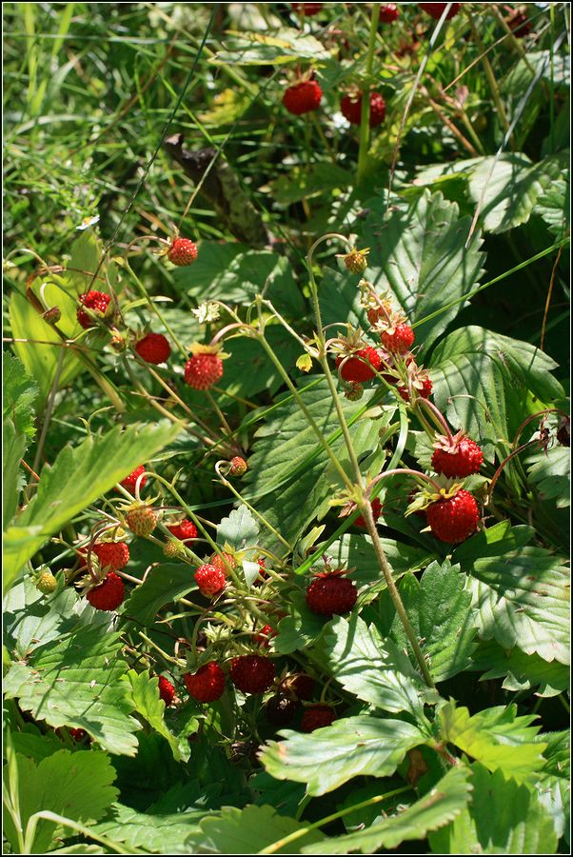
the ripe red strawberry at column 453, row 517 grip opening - 0.011 meters
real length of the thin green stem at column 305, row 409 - 0.044 meters
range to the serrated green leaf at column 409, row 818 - 0.308 meters
